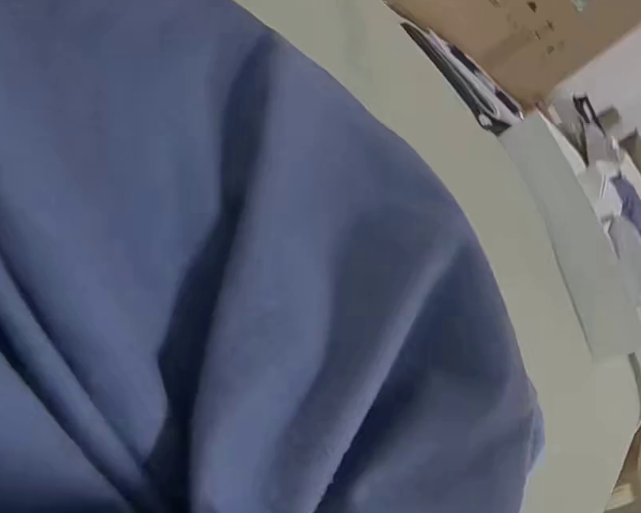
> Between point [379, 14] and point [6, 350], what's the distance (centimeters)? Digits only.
49.5
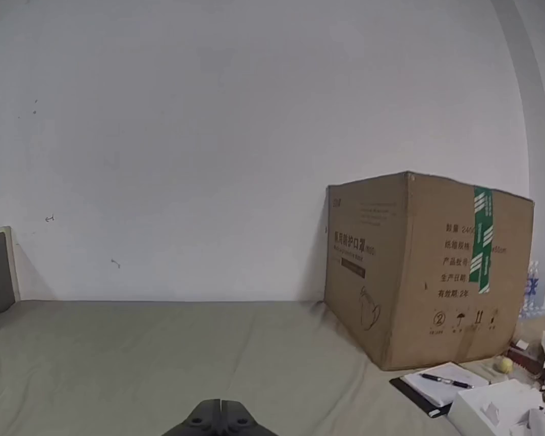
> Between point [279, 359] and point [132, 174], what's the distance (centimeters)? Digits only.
94.7
